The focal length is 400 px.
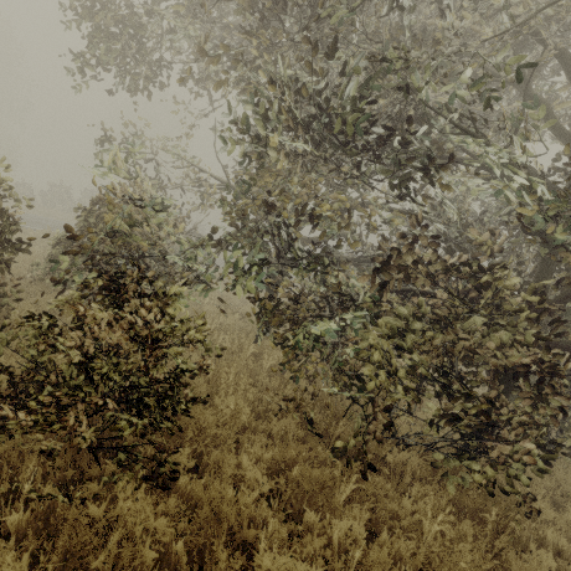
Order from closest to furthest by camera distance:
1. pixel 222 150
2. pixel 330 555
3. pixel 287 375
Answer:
pixel 330 555, pixel 222 150, pixel 287 375

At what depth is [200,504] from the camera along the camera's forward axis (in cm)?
385

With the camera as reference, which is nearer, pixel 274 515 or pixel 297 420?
pixel 274 515

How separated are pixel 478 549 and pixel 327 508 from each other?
5.62 feet

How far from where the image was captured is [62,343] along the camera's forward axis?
351 centimetres

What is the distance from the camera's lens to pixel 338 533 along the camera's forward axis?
4099mm

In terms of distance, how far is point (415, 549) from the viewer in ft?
13.2

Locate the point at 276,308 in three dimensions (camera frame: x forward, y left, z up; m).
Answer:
(6.02, 0.16, -0.35)

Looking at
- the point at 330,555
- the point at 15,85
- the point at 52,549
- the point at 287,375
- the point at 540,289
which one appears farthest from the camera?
the point at 15,85

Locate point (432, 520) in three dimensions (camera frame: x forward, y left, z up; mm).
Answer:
(4456, -1569, -2543)

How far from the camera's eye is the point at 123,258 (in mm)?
6021

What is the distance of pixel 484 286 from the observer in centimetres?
500

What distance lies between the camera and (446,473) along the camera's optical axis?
5167mm

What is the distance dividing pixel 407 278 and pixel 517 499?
3.27m

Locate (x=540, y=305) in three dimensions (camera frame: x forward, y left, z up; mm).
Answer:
(4512, -2719, -219)

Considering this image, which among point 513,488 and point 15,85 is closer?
point 513,488

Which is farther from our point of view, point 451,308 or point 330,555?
point 451,308

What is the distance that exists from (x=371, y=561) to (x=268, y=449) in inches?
69.8

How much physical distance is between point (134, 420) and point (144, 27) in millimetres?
8434

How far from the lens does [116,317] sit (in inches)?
126

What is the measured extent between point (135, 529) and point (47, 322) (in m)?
1.90
